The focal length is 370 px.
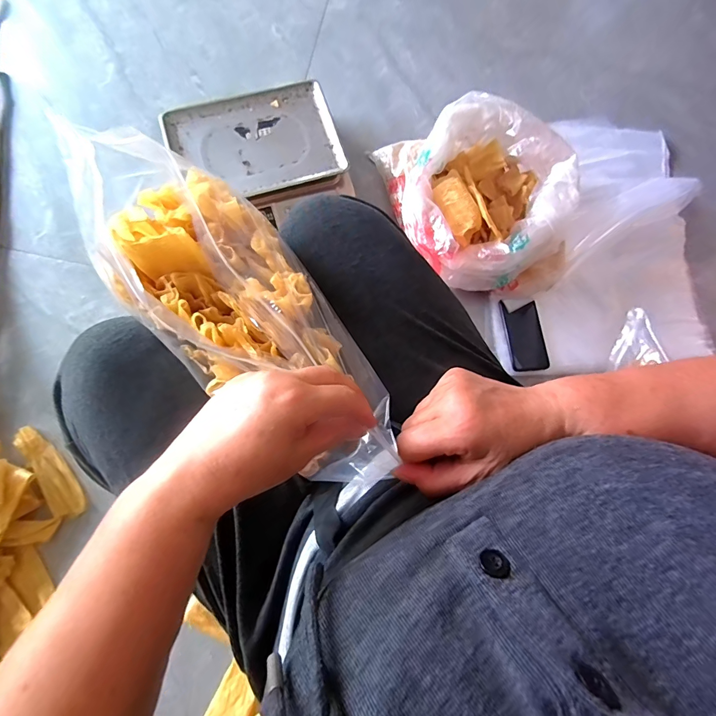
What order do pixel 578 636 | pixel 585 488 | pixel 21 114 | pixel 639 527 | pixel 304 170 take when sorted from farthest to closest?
1. pixel 21 114
2. pixel 304 170
3. pixel 585 488
4. pixel 639 527
5. pixel 578 636

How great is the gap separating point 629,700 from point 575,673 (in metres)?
0.019

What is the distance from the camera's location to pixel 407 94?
91.4 centimetres

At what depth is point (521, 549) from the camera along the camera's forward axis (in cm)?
17.1

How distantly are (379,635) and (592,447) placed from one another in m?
0.149

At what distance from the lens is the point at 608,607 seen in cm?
15.0

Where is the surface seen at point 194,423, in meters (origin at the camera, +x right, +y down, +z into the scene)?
(-0.106, 0.042, 0.238)

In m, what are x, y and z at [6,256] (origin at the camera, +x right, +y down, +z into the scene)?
(-0.753, -0.217, 0.786)

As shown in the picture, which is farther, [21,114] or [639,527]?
[21,114]

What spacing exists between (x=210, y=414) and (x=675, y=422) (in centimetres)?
30.7

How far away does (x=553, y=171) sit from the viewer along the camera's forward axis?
0.731 meters

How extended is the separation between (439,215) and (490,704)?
664 millimetres

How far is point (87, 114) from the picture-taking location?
2.828 feet

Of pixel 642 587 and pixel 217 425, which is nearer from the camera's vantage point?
pixel 642 587

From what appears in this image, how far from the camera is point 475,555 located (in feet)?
0.558

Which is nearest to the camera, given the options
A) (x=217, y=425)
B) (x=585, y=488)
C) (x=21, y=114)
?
(x=585, y=488)

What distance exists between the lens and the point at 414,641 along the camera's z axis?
15.2cm

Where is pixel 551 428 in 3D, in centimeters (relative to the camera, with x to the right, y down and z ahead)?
(13.2, 4.8, 25.2)

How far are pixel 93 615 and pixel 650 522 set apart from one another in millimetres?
262

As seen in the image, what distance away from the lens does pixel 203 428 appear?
0.228 m

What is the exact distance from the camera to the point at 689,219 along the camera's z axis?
83.2cm

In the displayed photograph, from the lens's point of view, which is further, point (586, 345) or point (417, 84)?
point (417, 84)

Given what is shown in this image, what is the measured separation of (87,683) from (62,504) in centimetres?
66.6
